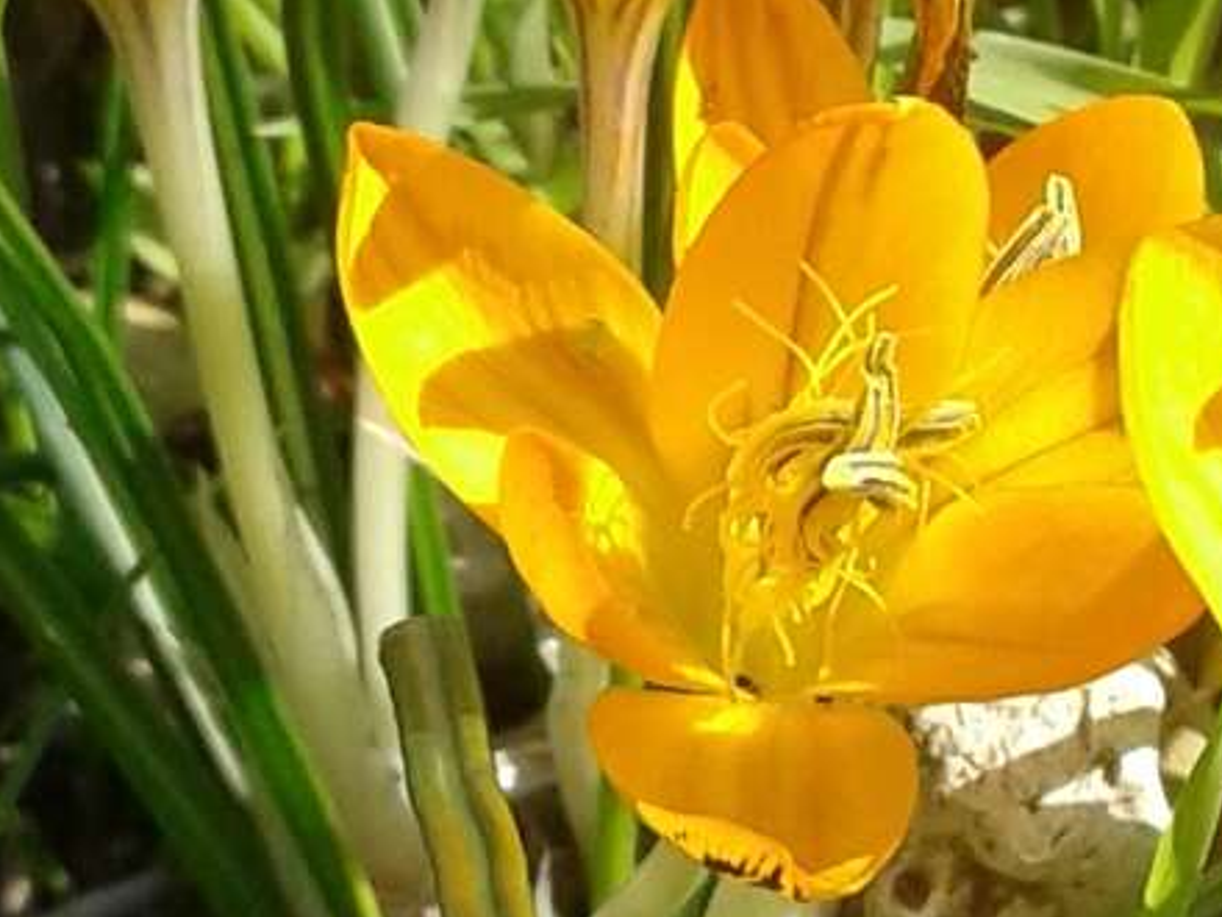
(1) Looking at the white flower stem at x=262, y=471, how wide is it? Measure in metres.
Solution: 0.004 metres.
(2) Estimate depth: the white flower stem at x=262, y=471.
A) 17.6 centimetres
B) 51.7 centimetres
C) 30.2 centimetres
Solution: C
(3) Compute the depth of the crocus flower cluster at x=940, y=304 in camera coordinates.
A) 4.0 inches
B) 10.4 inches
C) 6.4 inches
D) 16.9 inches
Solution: B
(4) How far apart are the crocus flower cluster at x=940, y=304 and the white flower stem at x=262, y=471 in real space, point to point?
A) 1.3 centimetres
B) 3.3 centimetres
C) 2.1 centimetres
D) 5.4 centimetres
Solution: D
